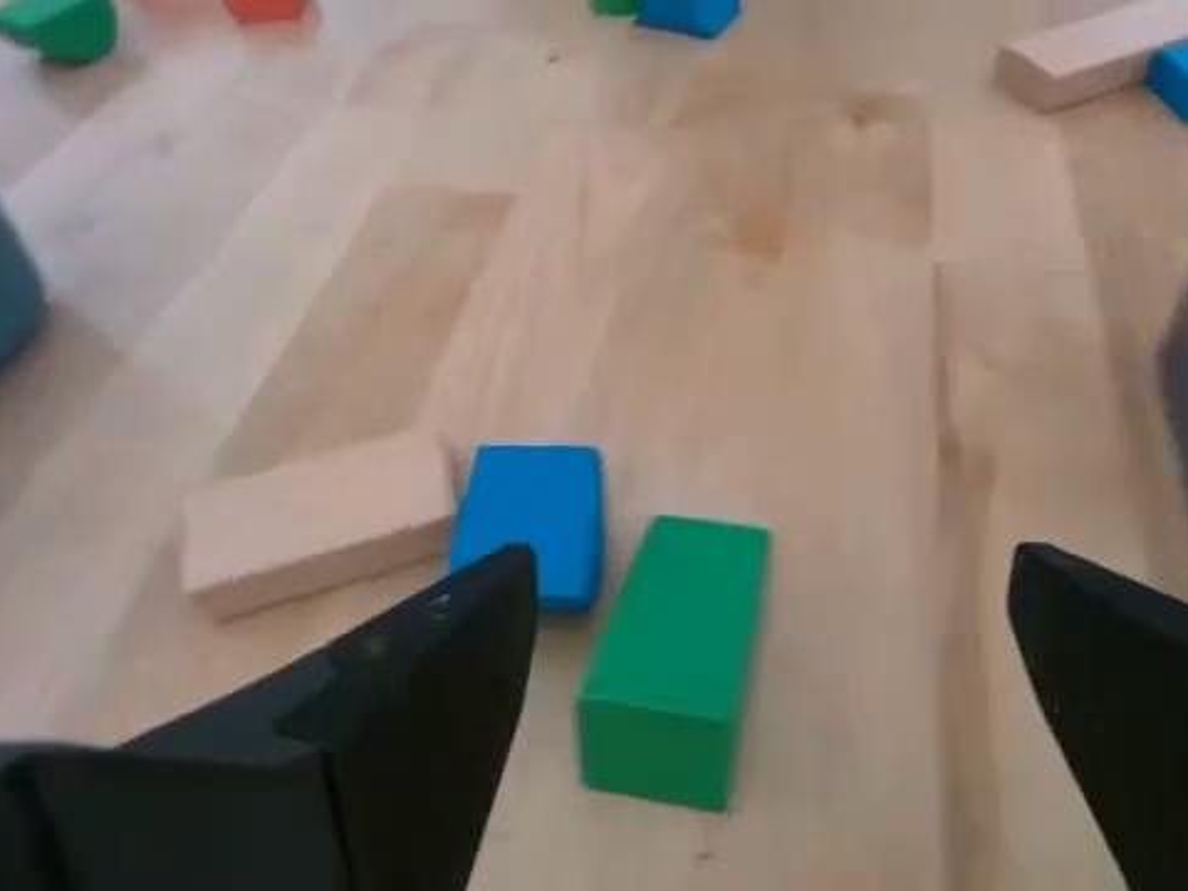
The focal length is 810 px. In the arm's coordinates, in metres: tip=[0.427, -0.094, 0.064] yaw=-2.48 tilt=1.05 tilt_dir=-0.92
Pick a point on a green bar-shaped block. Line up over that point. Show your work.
Green bar-shaped block: at (676, 657)
Spot straight below the gripper: (749, 726)
Error right in the image ≈ -0.014 m
Error up in the image ≈ 0.012 m
Image right, in the arm's axes = (cos(yaw), sin(yaw)) = (cos(-2.48), sin(-2.48)) = (-0.789, -0.614)
Image up, in the arm's axes = (-sin(yaw), cos(yaw)) = (0.614, -0.789)
Move = error right × image right + error up × image up = -0.014 × (-0.789, -0.614) + 0.012 × (0.614, -0.789) = (0.018, -0.001) m
Target = tip + move = (0.427, -0.094) + (0.018, -0.001) = (0.445, -0.095) m
Distance to move = √(0.018² + (-0.001)²) = 0.018 m
Lined up before the move (within 0.02 m)? 0.018 < 0.02, so yes
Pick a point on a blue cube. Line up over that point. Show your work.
Blue cube: at (525, 518)
Spot straight below the gripper: (749, 726)
Error right in the image ≈ -0.046 m
Error up in the image ≈ 0.043 m
Image right, in the arm's axes = (cos(yaw), sin(yaw)) = (cos(-2.48), sin(-2.48)) = (-0.789, -0.614)
Image up, in the arm's axes = (-sin(yaw), cos(yaw)) = (0.614, -0.789)
Move = error right × image right + error up × image up = -0.046 × (-0.789, -0.614) + 0.043 × (0.614, -0.789) = (0.063, -0.006) m
Target = tip + move = (0.427, -0.094) + (0.063, -0.006) = (0.490, -0.100) m
Distance to move = √(0.063² + (-0.006)²) = 0.063 m
Lined up before the move (within 0.02 m)? 0.063 ≥ 0.02, so no
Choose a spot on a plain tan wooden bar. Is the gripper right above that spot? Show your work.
Plain tan wooden bar: at (313, 523)
Spot straight below the gripper: (749, 726)
Error right in the image ≈ -0.097 m
Error up in the image ≈ 0.049 m
Image right, in the arm's axes = (cos(yaw), sin(yaw)) = (cos(-2.48), sin(-2.48)) = (-0.789, -0.614)
Image up, in the arm's axes = (-sin(yaw), cos(yaw)) = (0.614, -0.789)
Move = error right × image right + error up × image up = -0.097 × (-0.789, -0.614) + 0.049 × (0.614, -0.789) = (0.107, 0.021) m
Target = tip + move = (0.427, -0.094) + (0.107, 0.021) = (0.534, -0.073) m
Distance to move = √(0.107² + 0.021²) = 0.109 m
Lined up (within 0.02 m)? 0.109 ≥ 0.02, so no
